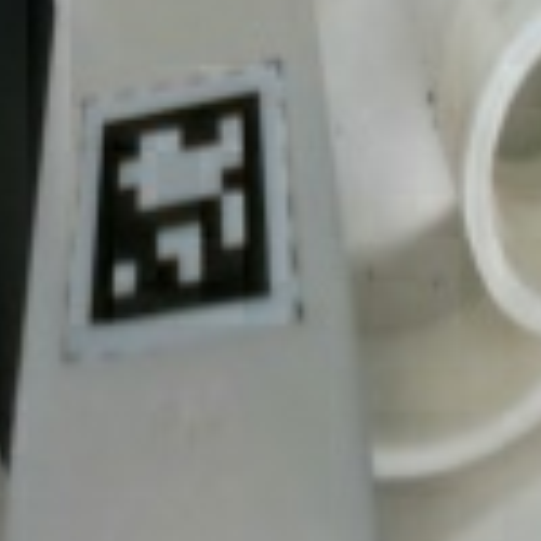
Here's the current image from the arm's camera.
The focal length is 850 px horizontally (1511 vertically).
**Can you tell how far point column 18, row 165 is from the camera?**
161 millimetres.

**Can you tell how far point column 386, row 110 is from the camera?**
158 millimetres.

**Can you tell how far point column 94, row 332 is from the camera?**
93 millimetres.

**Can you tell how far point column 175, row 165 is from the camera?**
103 millimetres.

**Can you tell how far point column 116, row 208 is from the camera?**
101 millimetres.

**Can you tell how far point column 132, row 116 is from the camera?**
108 millimetres.

